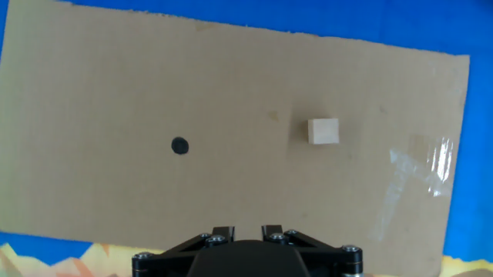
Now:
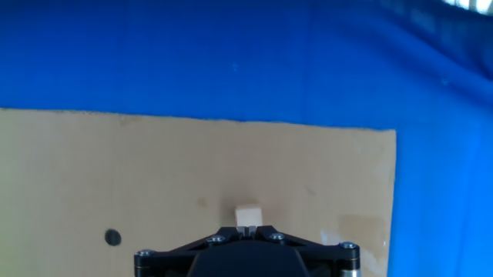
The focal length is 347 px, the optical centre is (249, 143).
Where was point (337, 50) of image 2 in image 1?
out of view
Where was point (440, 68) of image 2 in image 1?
out of view
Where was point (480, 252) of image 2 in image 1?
out of view
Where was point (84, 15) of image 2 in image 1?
out of view
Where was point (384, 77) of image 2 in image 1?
out of view
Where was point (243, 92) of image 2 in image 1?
out of view
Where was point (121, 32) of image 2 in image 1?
out of view
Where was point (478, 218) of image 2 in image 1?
out of view
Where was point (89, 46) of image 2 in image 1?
out of view
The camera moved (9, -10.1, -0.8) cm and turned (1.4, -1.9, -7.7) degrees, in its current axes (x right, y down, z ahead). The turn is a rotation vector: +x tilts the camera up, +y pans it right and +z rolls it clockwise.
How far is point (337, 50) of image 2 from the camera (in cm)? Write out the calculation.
Match in image 1: out of view, so can't triangulate
Depth by eye ≈ 43.8 cm
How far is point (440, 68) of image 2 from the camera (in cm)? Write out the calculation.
Match in image 1: out of view, so can't triangulate
Depth by eye ≈ 43.4 cm
